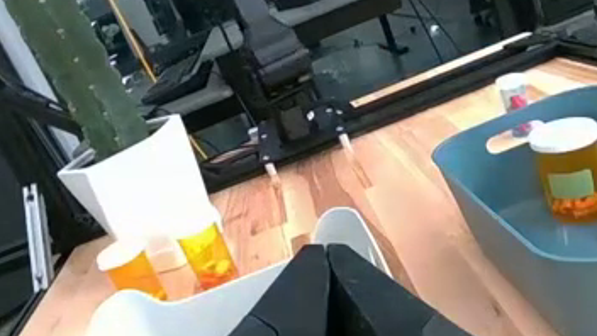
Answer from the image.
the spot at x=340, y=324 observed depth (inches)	3.3
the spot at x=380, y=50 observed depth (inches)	139.6
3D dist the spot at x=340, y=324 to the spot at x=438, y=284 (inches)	13.2
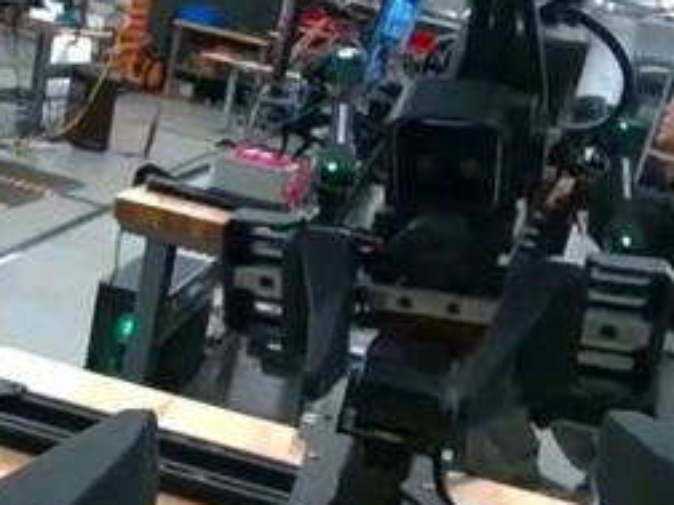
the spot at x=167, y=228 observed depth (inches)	69.9
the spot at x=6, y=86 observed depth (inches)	217.6
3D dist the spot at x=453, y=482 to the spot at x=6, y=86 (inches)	213.0
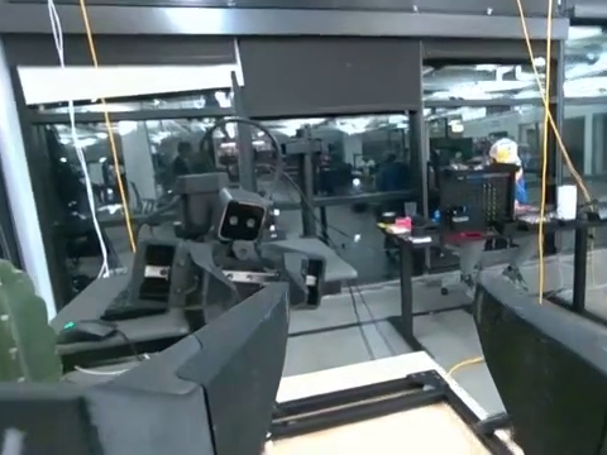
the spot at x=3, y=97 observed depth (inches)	120.9
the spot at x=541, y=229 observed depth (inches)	93.6
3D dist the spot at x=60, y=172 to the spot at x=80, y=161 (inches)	7.3
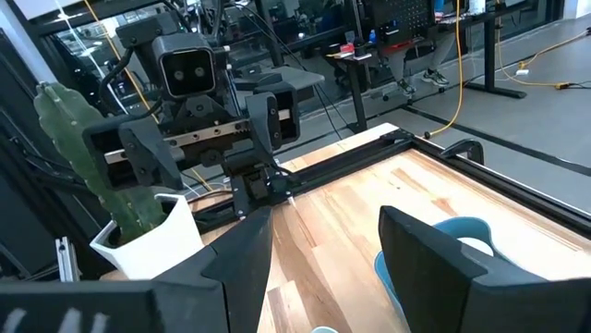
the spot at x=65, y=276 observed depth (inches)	20.8
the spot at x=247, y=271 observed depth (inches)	2.9
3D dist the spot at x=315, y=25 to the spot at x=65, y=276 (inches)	136.9
